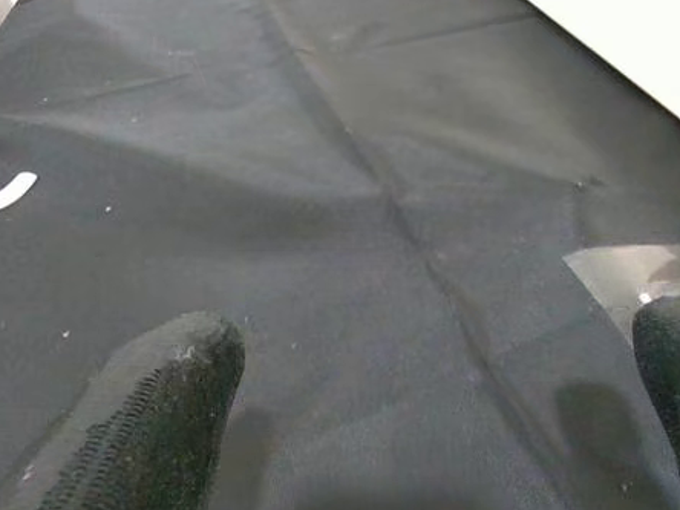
From the camera's point of view, is the point at (405, 379) or the point at (89, 451) farther away? -> point at (405, 379)
Please report the distance between the lens and the point at (676, 71). I need it in millimeters. Leave out the unit. -> 222
The point at (282, 372) and the point at (348, 98): how much farther off is the second one, in millimeters? Leave out the unit. -> 105
The point at (425, 22) or the point at (132, 437): which one is farther away from the camera? -> point at (425, 22)
Compute the norm of the vector from the point at (282, 372) to the point at (89, 451). I need it in millimeters. Leave out the unit. -> 107
